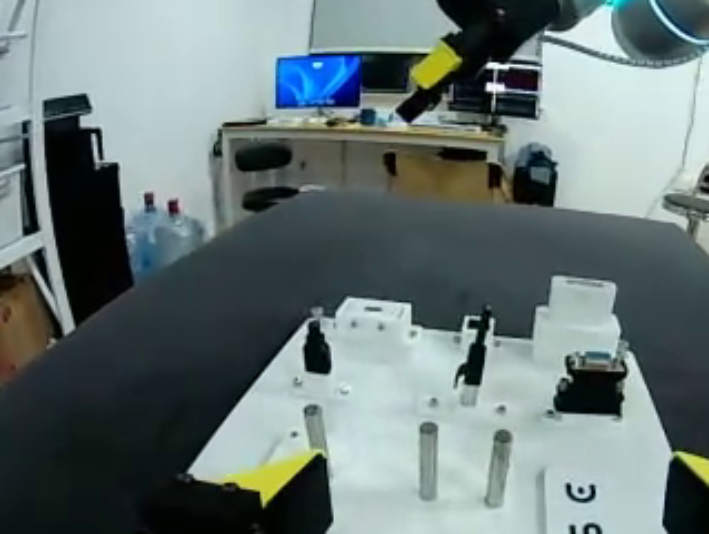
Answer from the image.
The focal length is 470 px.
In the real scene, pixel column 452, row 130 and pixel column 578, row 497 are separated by 2.502 metres, point to point.
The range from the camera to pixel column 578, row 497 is 0.180 metres.
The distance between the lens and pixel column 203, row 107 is 2.577 metres.
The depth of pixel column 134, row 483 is 0.214 metres.
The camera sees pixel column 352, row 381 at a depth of 0.290 metres.
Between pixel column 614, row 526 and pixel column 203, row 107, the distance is 2.829 metres.
